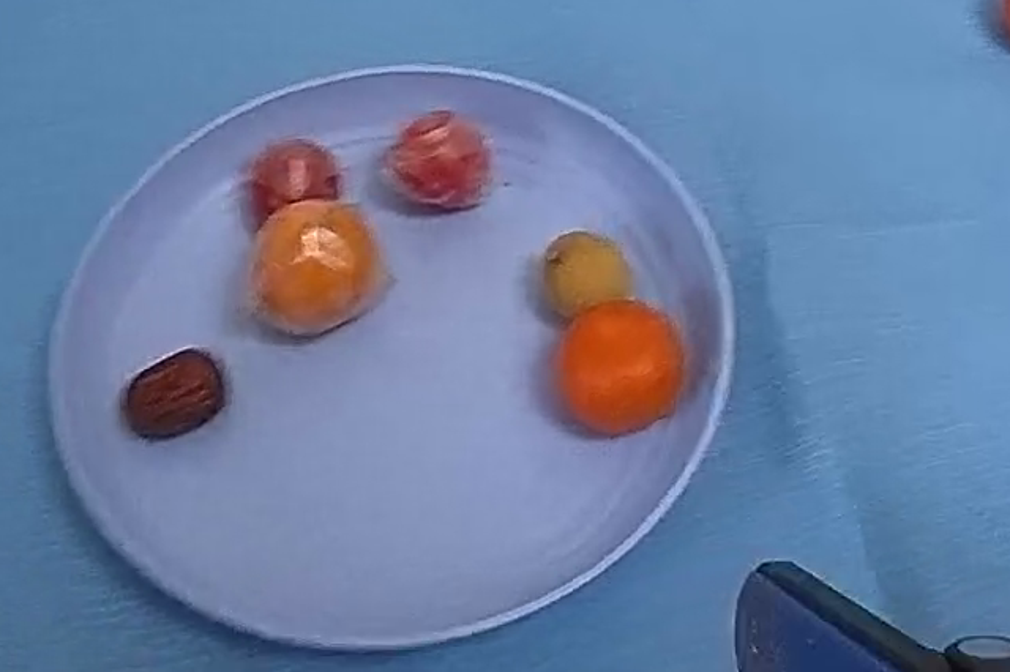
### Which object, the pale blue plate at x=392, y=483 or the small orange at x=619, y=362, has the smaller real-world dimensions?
the small orange

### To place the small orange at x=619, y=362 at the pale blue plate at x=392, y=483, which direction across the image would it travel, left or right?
left

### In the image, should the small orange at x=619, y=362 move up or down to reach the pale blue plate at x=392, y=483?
down

